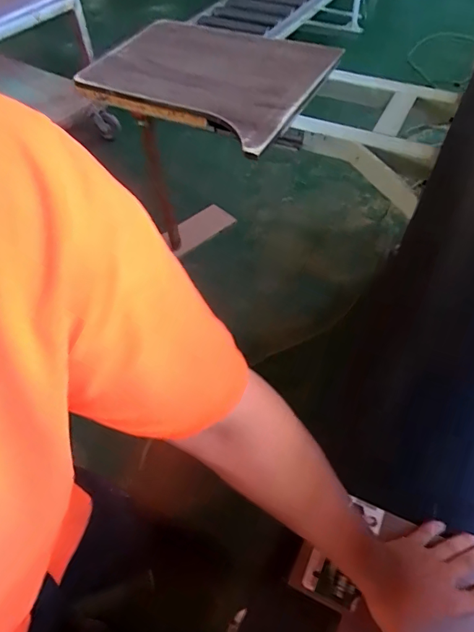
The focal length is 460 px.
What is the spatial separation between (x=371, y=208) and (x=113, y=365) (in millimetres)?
1945

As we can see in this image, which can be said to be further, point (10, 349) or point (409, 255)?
point (409, 255)

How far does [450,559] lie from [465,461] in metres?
0.921

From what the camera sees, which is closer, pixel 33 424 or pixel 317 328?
pixel 33 424

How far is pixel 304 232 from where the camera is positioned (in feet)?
6.371

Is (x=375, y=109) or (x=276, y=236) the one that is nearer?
(x=375, y=109)

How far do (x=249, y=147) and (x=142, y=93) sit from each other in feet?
1.157

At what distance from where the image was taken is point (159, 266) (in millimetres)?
275

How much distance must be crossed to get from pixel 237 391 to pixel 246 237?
1.805 metres

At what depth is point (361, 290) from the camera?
1.683 meters

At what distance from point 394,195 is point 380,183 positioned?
41 millimetres

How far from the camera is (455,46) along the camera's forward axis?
2376mm

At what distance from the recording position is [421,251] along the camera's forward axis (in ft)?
4.793

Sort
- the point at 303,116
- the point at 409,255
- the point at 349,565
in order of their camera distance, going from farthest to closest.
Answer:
the point at 409,255 → the point at 303,116 → the point at 349,565

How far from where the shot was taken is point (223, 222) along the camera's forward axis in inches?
84.24

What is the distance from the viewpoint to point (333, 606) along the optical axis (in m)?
0.493

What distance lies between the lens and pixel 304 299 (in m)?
1.871

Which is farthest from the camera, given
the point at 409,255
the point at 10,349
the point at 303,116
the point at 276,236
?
the point at 276,236

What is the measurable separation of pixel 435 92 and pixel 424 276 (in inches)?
21.46

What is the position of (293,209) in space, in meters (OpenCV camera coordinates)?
(0.244, -0.465, 2.007)

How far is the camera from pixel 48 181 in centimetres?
20.4

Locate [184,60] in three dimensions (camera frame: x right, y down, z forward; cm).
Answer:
(-13.8, -67.2, 121.3)

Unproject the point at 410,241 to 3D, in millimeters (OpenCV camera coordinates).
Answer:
(559, -240, 1485)
